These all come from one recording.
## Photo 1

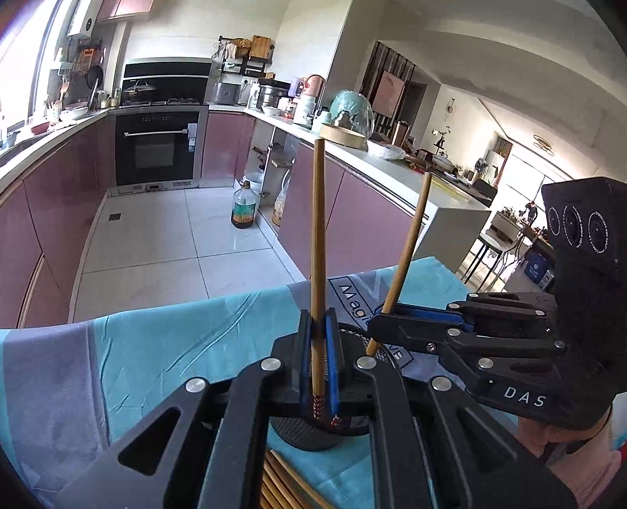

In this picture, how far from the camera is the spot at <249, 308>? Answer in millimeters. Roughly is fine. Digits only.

301

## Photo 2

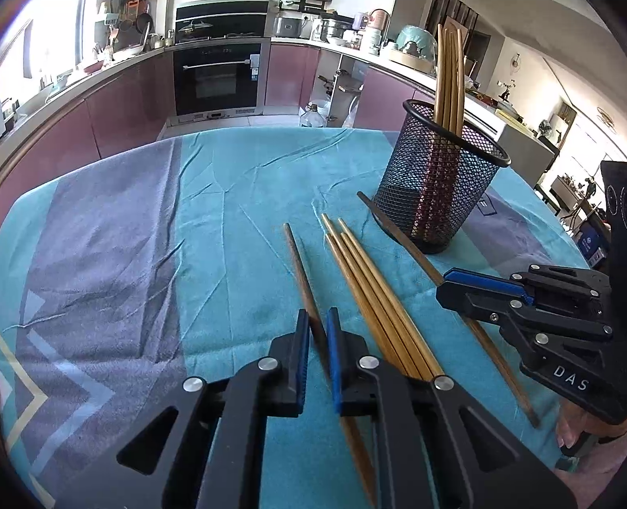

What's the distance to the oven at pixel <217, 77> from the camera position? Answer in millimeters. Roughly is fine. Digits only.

1561

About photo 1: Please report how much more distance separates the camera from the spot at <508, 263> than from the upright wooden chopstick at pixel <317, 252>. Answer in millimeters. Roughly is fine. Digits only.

2857

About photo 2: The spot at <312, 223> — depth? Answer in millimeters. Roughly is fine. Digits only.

180

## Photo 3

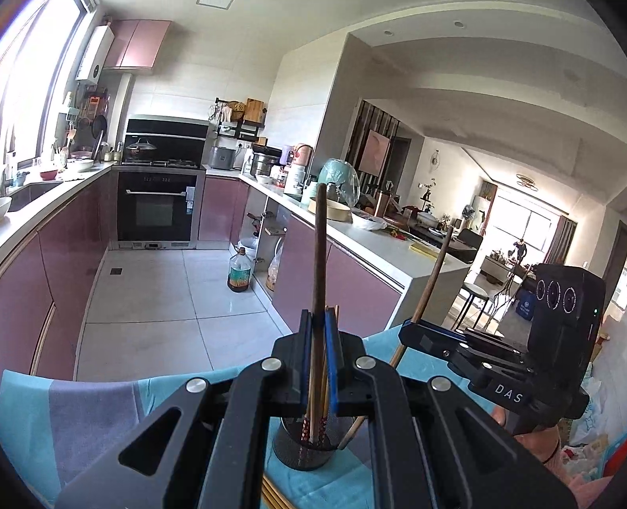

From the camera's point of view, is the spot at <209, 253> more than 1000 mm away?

yes

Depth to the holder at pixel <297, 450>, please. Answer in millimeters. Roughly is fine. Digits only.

198

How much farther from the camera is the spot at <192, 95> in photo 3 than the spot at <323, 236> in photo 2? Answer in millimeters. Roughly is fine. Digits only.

1744

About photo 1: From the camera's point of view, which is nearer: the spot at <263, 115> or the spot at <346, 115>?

spot at <346, 115>

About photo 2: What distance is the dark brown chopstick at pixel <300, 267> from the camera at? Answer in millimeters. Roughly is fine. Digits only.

151

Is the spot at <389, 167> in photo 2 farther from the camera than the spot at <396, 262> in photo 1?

no

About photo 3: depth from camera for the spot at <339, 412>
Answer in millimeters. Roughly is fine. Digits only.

66

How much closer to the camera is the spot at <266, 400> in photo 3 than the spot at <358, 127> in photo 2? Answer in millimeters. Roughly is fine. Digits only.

1165

